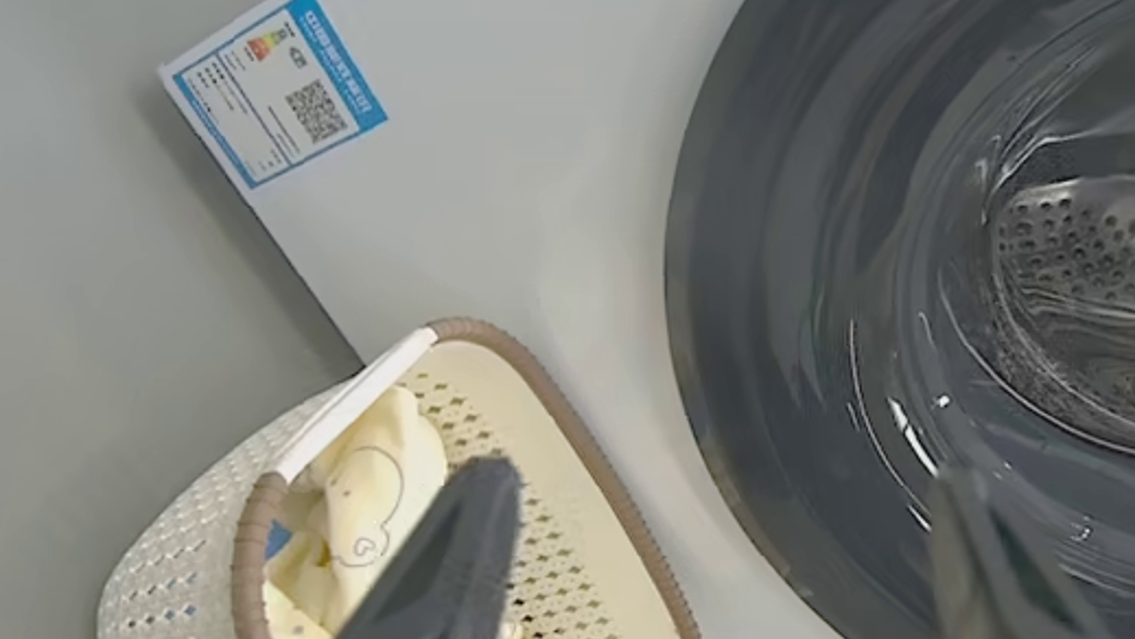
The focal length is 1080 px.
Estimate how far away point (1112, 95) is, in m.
0.434
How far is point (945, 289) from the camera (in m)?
0.499
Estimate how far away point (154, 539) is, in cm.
45.2
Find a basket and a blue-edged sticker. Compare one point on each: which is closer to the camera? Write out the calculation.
Basket: pixel (593, 607), depth ≈ 61.3 cm
Blue-edged sticker: pixel (281, 103), depth ≈ 51.4 cm
Depths: 51.4 < 61.3
Closer to the camera: blue-edged sticker
